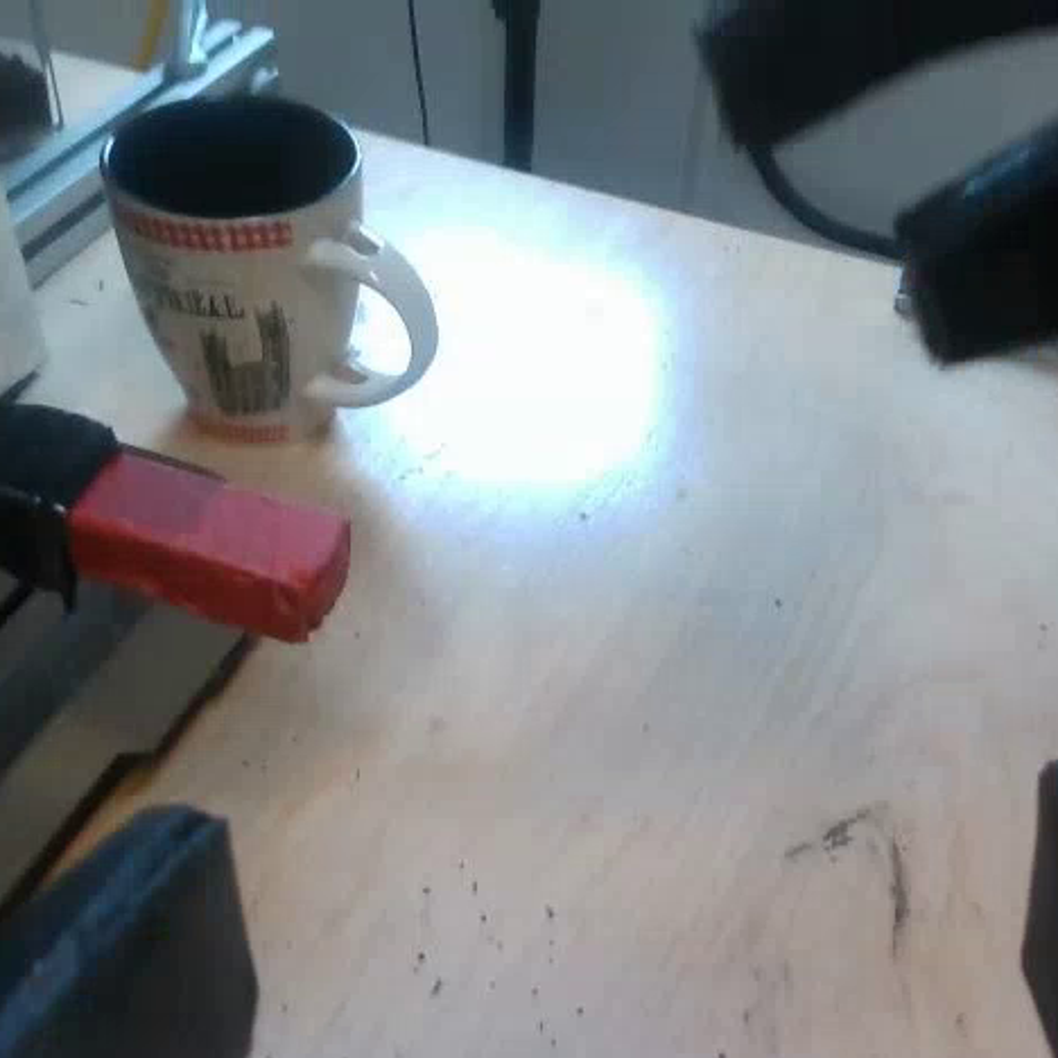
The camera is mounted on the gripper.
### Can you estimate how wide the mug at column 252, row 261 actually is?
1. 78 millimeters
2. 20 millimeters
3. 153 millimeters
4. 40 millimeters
1.

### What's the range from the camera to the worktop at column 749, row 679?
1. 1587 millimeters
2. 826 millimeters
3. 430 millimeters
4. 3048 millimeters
3.

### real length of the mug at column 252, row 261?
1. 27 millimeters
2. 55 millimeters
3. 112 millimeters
3.

